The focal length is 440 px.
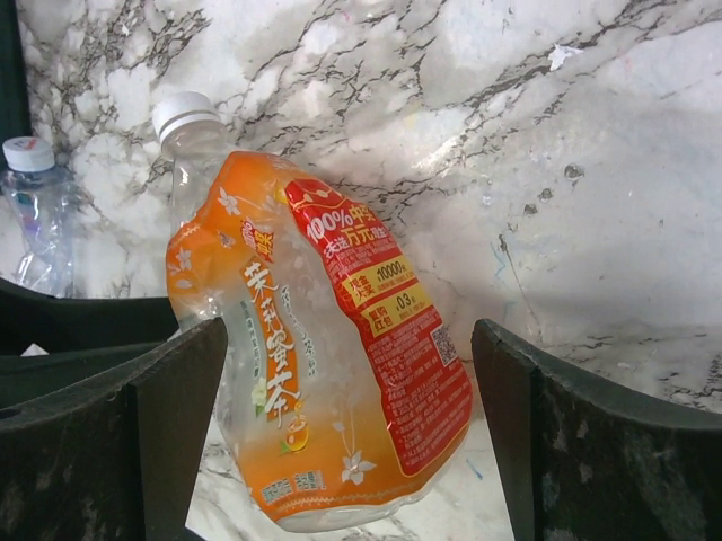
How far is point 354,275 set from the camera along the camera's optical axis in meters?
0.150

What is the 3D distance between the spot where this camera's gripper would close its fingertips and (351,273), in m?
0.020

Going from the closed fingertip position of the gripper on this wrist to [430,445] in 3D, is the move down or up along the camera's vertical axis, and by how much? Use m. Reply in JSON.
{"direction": "down", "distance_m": 0.038}

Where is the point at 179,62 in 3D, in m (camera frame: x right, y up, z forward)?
(-0.110, 0.126, 0.262)

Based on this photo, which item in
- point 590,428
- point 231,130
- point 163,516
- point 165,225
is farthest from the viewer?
point 165,225

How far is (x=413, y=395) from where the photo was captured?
0.145 m

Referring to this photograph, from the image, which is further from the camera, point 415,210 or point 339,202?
point 415,210

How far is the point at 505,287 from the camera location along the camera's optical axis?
17.1 cm

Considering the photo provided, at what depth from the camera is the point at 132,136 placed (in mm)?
310

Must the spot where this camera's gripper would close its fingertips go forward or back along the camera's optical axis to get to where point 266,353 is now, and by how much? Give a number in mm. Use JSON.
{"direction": "forward", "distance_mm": 31}

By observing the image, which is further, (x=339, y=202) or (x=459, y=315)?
(x=459, y=315)

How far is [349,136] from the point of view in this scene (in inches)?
7.87

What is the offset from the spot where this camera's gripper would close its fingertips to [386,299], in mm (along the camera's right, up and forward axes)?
(13, 11, 2)

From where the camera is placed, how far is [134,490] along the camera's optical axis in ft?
0.301

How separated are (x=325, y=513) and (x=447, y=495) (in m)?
0.079

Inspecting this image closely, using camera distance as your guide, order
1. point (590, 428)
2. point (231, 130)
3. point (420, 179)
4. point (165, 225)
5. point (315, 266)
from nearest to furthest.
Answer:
point (590, 428) < point (315, 266) < point (420, 179) < point (231, 130) < point (165, 225)

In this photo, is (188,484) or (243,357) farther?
(243,357)

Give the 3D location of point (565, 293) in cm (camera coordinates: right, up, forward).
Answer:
(7.2, -0.7, 15.8)

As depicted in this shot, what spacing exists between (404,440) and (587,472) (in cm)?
7.6

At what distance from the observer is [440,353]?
15.7 centimetres

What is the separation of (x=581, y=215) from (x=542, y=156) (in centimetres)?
2.5

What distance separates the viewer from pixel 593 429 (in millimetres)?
70

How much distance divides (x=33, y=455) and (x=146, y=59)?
28.8cm

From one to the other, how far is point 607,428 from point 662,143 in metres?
0.106

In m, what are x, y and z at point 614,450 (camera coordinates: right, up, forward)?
(0.037, -0.026, 0.064)

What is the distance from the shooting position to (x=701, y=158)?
0.127m

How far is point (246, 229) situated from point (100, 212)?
0.256 metres
